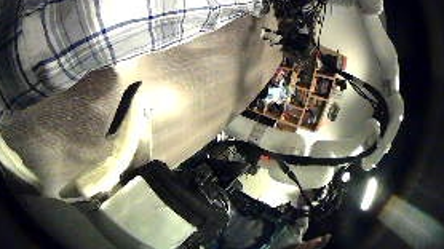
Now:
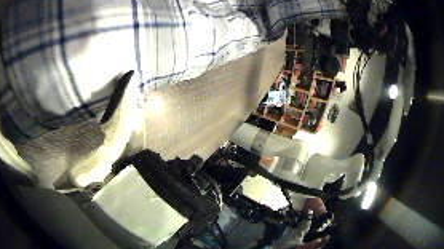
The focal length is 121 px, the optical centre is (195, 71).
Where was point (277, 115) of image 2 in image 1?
[276, 113]
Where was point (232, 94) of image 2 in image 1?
[226, 83]
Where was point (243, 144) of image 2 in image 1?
[239, 136]
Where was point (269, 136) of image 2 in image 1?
[266, 129]
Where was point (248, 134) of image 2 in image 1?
[245, 127]
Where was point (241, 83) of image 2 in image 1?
[236, 73]
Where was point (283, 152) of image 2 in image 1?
[281, 145]
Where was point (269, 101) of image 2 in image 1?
[268, 98]
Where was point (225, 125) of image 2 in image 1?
[220, 114]
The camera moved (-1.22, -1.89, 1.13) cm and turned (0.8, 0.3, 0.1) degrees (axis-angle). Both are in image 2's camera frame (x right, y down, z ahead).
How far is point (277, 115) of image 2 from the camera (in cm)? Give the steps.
In image 1: (276, 113)
Lens distortion: too large to triangulate
Estimated depth ~ 217.1 cm
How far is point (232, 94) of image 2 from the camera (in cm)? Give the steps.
In image 1: (226, 83)
Lens distortion: small
With the camera's turn undone = (226, 83) rotated by (-0.8, -0.3, -0.1) degrees = (225, 85)
Shift in y = 85 - 94 = -9 px, too small to triangulate
Estimated depth ~ 24.1 cm
